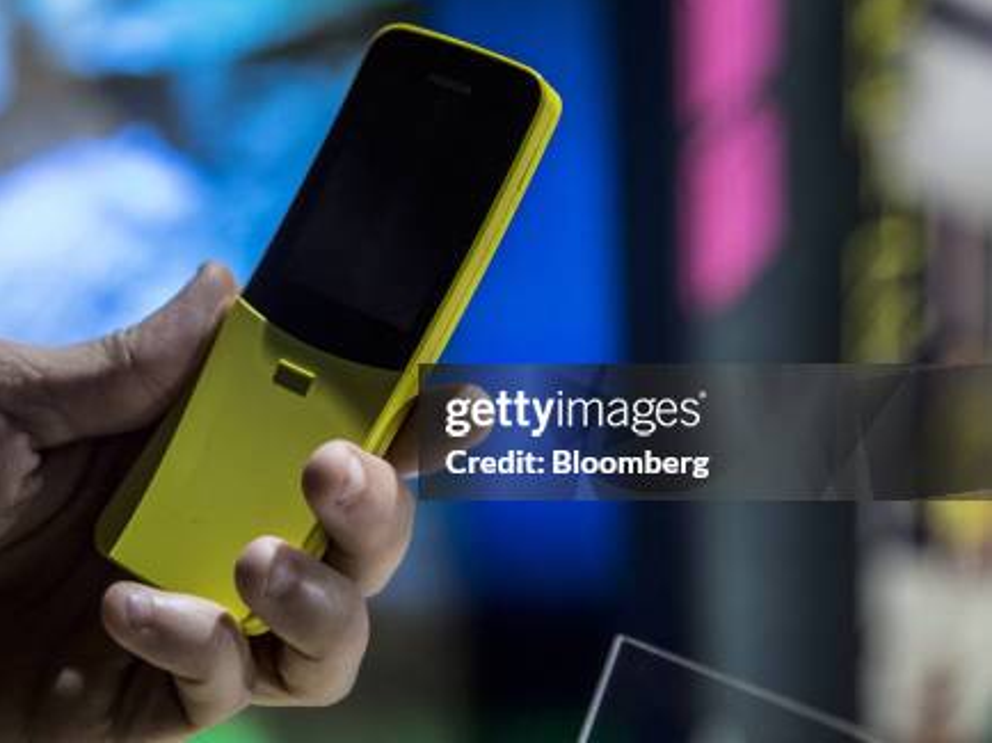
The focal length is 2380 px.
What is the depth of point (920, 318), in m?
0.61
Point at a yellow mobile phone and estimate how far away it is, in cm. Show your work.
Location: (339, 309)
Edge pixels: (156, 584), (499, 58)
Size in pixels = sqrt((499 - 156)^2 + (584 - 58)^2) = 628 px
Actual size ≈ 13.0 cm
Distance from the camera = focal length * actual size / size in pixels = 2380 * 13.0 / 628 = 49.3 cm
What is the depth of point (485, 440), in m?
0.49
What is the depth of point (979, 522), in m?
0.60
